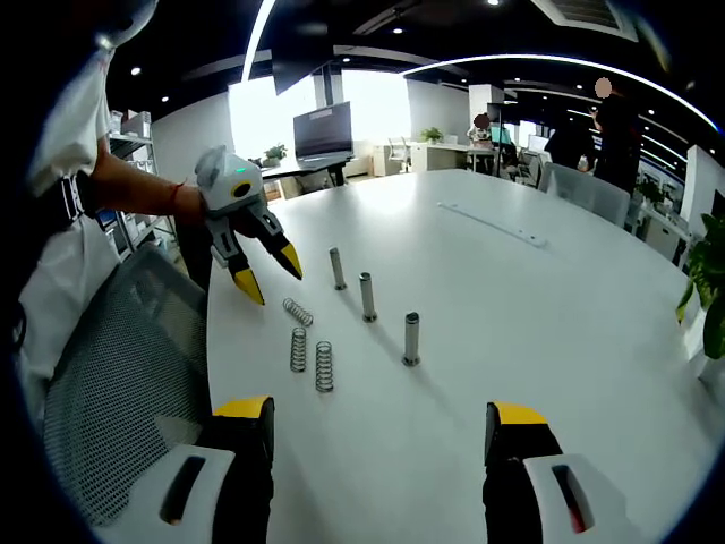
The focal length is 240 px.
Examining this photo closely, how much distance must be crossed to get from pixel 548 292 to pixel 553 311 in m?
0.040

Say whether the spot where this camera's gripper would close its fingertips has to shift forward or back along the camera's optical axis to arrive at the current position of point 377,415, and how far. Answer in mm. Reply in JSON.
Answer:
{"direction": "forward", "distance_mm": 57}

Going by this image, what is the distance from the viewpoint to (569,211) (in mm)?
597

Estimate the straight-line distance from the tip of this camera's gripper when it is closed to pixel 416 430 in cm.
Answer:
7.4

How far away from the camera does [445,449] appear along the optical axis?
0.151m

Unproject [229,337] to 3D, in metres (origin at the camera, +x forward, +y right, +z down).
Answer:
(0.263, -0.185, 0.062)

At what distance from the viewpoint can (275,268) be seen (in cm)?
39.2

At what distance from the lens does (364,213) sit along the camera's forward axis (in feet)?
1.871

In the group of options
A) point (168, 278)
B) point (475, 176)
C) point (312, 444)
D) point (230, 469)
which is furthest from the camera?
point (475, 176)

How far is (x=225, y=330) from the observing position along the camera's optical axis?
0.894ft

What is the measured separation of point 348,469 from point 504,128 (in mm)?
4318

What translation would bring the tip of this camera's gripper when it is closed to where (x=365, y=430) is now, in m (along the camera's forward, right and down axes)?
(0.046, -0.011, 0.053)

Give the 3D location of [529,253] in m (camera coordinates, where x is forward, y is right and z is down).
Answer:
(0.374, 0.287, -0.065)

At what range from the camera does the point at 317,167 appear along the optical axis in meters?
0.764

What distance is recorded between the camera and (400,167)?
14.169ft

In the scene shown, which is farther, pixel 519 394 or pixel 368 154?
pixel 368 154

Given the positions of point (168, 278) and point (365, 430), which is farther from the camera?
point (168, 278)

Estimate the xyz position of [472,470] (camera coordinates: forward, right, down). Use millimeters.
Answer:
(131, 75, 138)

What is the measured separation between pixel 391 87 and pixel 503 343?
5.466 metres

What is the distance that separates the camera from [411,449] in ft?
0.507

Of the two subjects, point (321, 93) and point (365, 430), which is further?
point (321, 93)

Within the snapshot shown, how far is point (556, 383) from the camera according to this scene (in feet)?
0.574

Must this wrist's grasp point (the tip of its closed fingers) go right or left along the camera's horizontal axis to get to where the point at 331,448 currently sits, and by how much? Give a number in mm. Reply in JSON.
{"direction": "left", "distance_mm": 38}

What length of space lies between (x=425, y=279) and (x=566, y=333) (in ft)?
0.687

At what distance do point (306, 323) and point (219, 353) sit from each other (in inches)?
4.72

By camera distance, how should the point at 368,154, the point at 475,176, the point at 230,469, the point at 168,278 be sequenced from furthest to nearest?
1. the point at 368,154
2. the point at 475,176
3. the point at 168,278
4. the point at 230,469

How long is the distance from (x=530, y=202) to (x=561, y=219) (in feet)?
0.480
